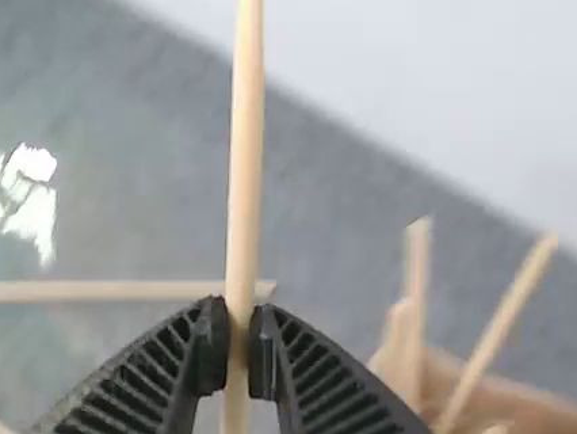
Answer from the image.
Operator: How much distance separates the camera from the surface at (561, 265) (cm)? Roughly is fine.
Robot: 46
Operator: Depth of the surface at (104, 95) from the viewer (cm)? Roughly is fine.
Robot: 50
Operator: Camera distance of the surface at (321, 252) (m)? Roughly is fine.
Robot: 0.45
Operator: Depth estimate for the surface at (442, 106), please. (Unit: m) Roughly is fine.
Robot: 0.44
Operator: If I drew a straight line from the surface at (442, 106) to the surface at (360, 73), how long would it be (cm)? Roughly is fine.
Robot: 6
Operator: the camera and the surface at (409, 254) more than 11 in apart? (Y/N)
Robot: Y.
